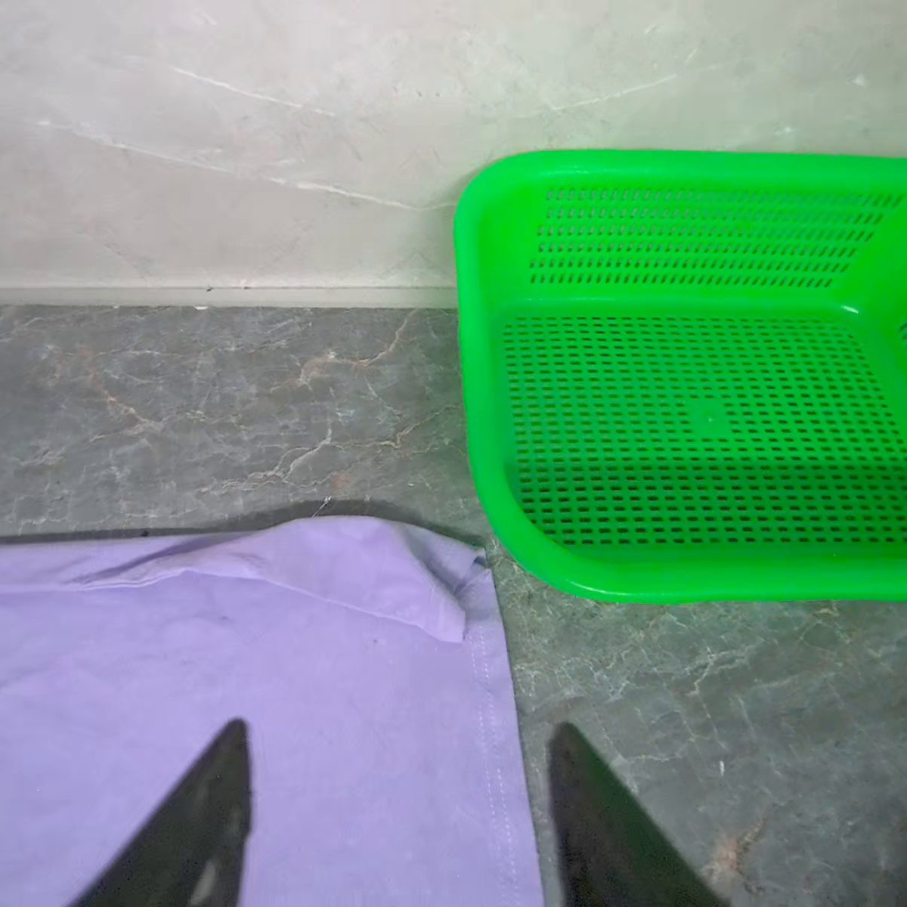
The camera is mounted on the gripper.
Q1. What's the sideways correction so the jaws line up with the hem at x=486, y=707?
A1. 1.9in to the right

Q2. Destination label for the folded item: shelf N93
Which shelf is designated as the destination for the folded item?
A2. Shelf N93

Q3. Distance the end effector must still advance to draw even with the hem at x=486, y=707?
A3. 5.2in

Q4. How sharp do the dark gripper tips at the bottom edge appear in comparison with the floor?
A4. The gripper tips appear blurred, whereas the floor is in considerably sharper focus.

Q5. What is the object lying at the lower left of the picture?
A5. A purple cloth

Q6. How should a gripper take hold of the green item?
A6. By pinching its rim

